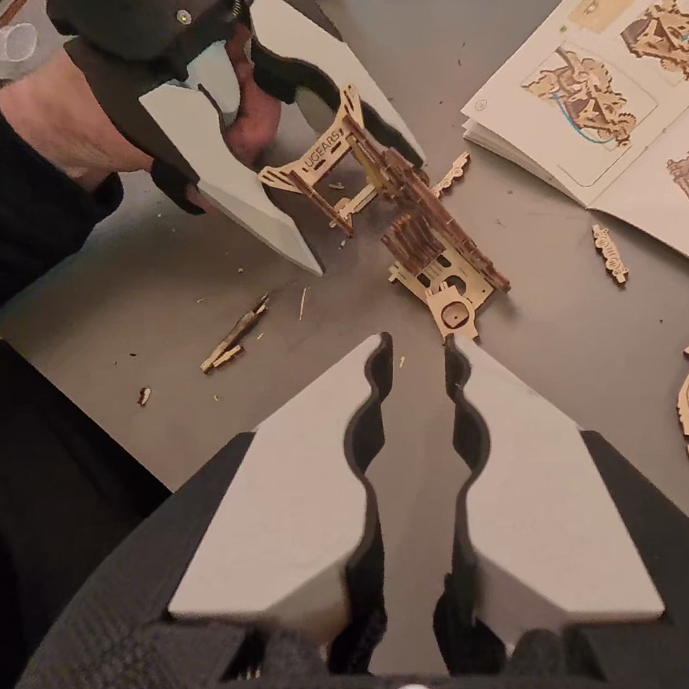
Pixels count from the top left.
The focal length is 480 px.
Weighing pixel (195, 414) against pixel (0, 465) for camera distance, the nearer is pixel (195, 414).
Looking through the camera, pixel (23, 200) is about 31.0 cm away.
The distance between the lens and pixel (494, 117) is 24.5 cm.
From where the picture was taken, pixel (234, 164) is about 23.2 cm away.
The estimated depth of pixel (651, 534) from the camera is 6.5 cm.
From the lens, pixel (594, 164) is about 22.0 cm away.
